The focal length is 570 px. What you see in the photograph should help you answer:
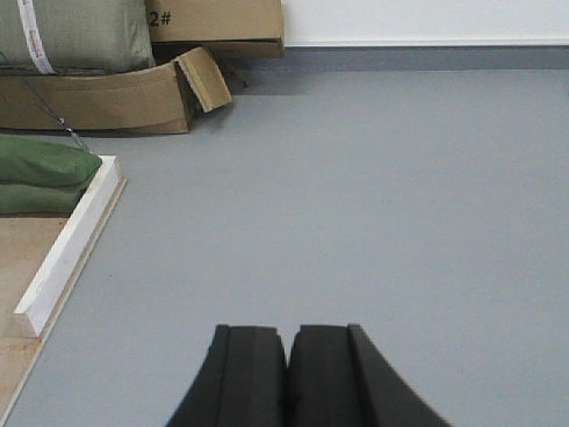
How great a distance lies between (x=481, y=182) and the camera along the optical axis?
1.79m

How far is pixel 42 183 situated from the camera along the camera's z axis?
1617 millimetres

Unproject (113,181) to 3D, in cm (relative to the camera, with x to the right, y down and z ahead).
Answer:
(-51.7, -9.7, 174.8)

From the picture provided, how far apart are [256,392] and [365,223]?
1.54 metres

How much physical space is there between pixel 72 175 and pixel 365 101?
1.17 meters

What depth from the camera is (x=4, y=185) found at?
1637 millimetres

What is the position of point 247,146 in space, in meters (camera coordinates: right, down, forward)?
(-0.127, -0.233, 2.004)

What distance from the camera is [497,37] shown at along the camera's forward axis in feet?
7.81

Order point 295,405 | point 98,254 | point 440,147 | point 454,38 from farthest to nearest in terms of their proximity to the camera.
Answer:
1. point 454,38
2. point 440,147
3. point 98,254
4. point 295,405

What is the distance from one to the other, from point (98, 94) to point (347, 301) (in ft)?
3.75

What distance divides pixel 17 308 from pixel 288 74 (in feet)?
5.16

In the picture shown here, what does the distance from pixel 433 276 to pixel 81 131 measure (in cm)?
136.2

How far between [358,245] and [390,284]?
16.9cm

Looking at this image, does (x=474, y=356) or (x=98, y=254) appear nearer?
(x=474, y=356)

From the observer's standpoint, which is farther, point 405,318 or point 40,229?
point 40,229

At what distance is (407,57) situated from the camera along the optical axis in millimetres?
2448

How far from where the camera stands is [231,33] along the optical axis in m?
2.11

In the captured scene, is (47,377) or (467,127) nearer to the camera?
(47,377)

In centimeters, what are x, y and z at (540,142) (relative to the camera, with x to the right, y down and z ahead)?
(87.1, -24.3, 196.9)

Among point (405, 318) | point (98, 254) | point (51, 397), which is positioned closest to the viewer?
point (51, 397)

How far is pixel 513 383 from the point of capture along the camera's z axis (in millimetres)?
1186

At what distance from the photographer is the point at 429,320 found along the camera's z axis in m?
1.33

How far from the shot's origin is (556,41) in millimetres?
2366
